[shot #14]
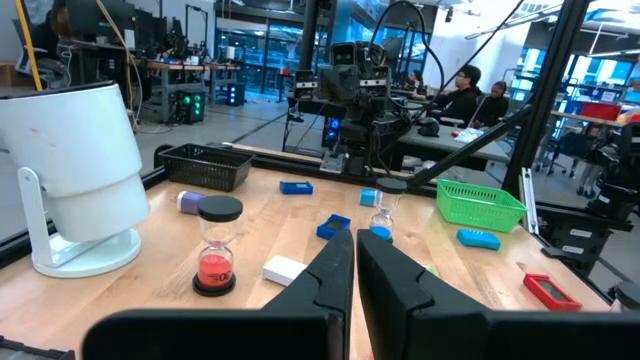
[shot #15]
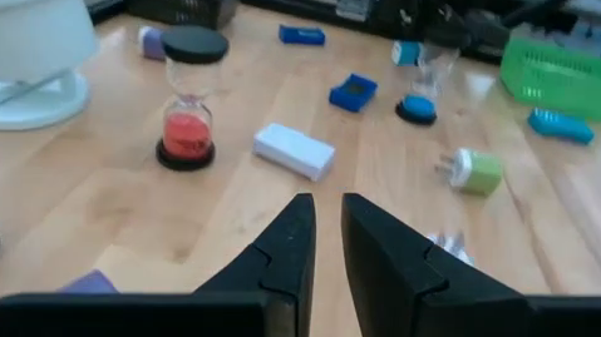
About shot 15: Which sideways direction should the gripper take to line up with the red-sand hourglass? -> Left
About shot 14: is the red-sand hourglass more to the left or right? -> Left
